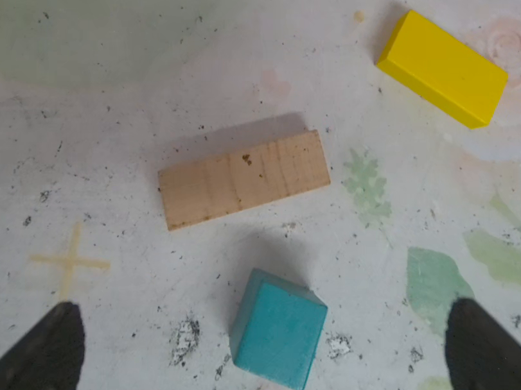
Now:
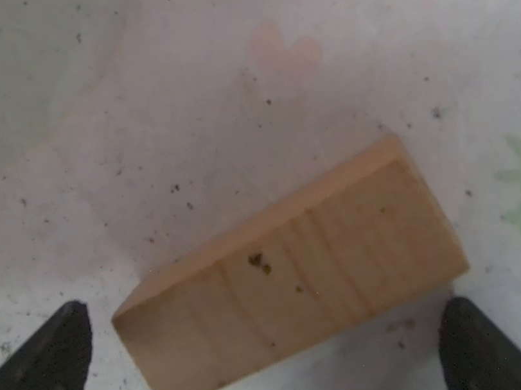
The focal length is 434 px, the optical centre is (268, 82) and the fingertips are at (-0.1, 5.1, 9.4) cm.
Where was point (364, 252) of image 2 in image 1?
[293, 165]
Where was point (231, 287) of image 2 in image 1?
[229, 167]
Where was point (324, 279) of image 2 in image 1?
[273, 173]
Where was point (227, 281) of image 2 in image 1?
[228, 164]
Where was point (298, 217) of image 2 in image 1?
[269, 143]
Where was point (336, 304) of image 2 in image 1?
[274, 186]
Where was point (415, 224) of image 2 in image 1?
[315, 158]
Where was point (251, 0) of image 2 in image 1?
[267, 58]
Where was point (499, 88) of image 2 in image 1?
[351, 128]
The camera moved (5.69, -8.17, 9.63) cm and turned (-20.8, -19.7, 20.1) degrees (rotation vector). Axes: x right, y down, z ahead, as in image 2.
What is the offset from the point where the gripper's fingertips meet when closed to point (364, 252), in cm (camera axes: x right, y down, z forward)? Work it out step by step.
In image 1: (293, 165)
Lens distortion: small
With the camera's turn undone = (293, 165) rotated by (20.8, 19.7, -20.1) degrees = (452, -36)
Parallax in y = -36 − 252 = -288 px
Pixels from centre = -36 − 82 = -118 px
Depth = (focal length × move down − pixels from centre × move ahead) / parallax = (434 × (-8.17) − (-118) × 9.63) / (-288) = (-3545.78 − (-1136.34)) / (-288) = -2409.44 / (-288) = 8.4 cm
Right of the camera ≈ 1.9 cm
Down from the camera ≈ 3.1 cm
From the fingertips = (right, down, depth) − fingertips = (1.9, 3.1, 8.4) − (-0.1, 5.1, 9.4) = (2.0, -2.0, -1.0) cm
Between the fingers? no
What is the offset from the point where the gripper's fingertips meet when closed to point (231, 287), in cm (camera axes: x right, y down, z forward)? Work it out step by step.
In image 1: (229, 167)
Lens distortion: small
With the camera's turn undone = (229, 167) rotated by (20.8, 19.7, -20.1) degrees = (384, -9)
Parallax in y = -9 − 287 = -296 px
Pixels from centre = -9 − 82 = -91 px
Depth = (focal length × move down − pixels from centre × move ahead) / parallax = (434 × (-8.17) − (-91) × 9.63) / (-296) = (-3545.78 − (-876.33)) / (-296) = -2669.45 / (-296) = 9.0 cm
Right of the camera ≈ -0.8 cm
Down from the camera ≈ 4.0 cm
From the fingertips = (right, down, depth) − fingertips = (-0.8, 4.0, 9.0) − (-0.1, 5.1, 9.4) = (-0.7, -1.1, -0.4) cm
Between the fingers? maybe
